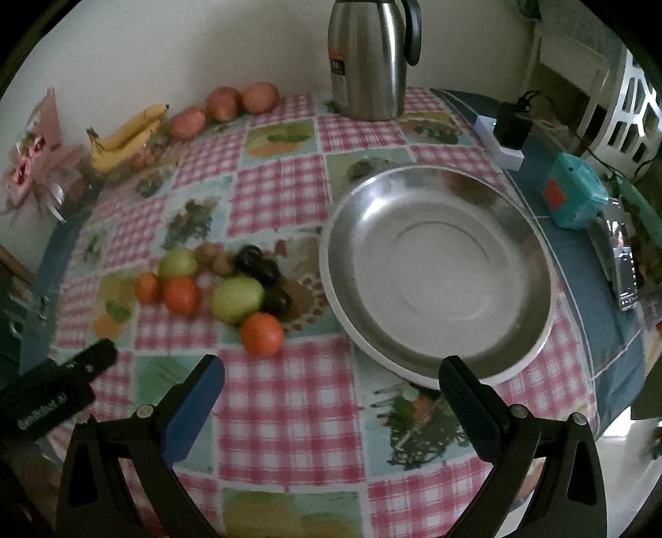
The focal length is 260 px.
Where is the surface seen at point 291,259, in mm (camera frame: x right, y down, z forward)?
(-38, -24, 246)

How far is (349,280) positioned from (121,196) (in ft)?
1.543

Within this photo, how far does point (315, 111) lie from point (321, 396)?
0.437 metres

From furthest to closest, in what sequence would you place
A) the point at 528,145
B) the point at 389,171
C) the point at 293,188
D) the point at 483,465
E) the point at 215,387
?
1. the point at 528,145
2. the point at 293,188
3. the point at 389,171
4. the point at 483,465
5. the point at 215,387

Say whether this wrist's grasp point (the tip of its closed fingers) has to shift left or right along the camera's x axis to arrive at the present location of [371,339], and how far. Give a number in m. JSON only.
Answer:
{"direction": "right", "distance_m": 0.030}

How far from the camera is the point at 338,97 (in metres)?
0.334

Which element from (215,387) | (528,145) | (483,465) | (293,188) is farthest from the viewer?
(528,145)

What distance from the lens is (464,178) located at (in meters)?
0.237

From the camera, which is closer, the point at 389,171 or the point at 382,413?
the point at 382,413

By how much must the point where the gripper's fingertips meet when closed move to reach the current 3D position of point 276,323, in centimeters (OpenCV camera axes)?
(-4.3, -0.6, 6.6)

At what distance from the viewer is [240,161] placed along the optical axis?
326mm

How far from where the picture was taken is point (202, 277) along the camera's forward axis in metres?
0.249

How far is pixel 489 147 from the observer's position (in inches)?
11.48

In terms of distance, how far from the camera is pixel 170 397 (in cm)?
6.9

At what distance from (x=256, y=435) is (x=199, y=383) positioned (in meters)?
0.129

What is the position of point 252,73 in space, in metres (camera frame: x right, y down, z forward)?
(-0.155, -0.423, 0.359)

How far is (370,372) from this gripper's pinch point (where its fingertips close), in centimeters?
7.8

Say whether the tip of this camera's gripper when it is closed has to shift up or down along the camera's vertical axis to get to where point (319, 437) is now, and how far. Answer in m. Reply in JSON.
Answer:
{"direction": "down", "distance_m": 0.081}

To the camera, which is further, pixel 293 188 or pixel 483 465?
pixel 293 188

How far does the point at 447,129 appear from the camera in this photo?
324 millimetres

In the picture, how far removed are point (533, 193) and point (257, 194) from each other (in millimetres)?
384

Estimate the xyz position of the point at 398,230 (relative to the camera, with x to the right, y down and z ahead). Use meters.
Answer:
(0.070, -0.055, 0.248)

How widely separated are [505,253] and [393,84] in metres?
0.297

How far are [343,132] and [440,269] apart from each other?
0.251 metres

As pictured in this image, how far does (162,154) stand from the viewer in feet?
1.286

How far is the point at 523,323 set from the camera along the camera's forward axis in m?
0.183

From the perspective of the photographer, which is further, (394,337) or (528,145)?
(528,145)
